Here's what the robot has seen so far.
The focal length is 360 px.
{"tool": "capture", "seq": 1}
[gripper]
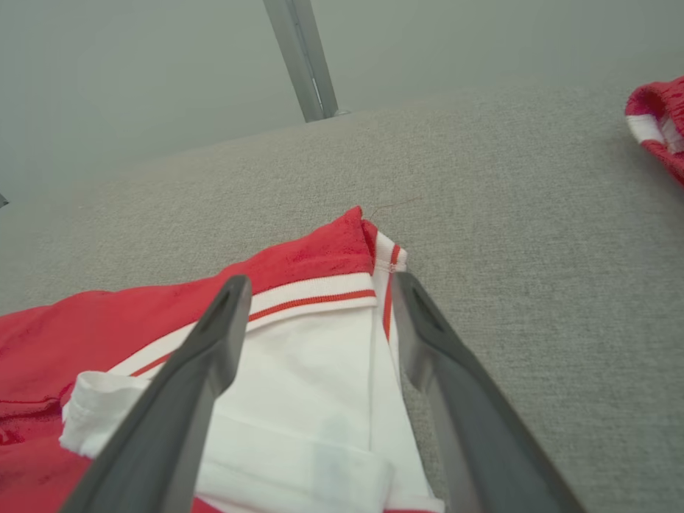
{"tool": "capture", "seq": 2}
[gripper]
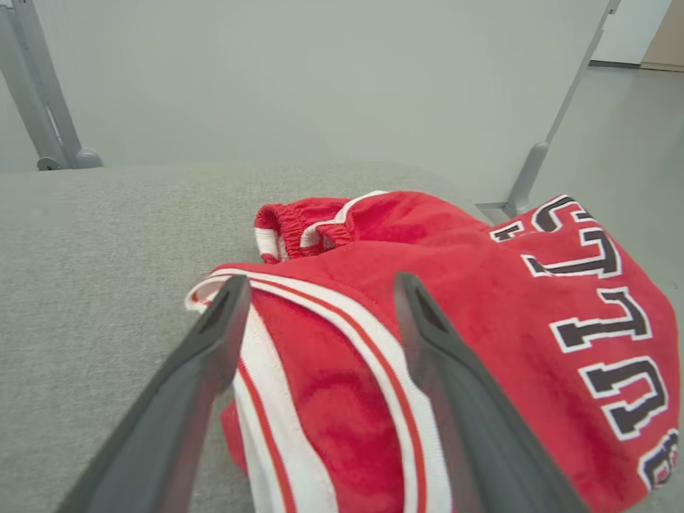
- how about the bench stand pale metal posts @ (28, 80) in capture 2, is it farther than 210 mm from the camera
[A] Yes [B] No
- [A] Yes
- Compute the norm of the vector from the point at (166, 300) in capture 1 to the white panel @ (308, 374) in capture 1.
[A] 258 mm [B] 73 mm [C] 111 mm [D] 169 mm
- [C] 111 mm
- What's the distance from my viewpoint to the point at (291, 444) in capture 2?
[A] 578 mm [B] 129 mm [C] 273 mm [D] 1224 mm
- [B] 129 mm
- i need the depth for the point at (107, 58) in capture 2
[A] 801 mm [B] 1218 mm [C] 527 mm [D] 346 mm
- [C] 527 mm
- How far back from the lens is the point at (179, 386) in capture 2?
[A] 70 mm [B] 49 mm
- [A] 70 mm
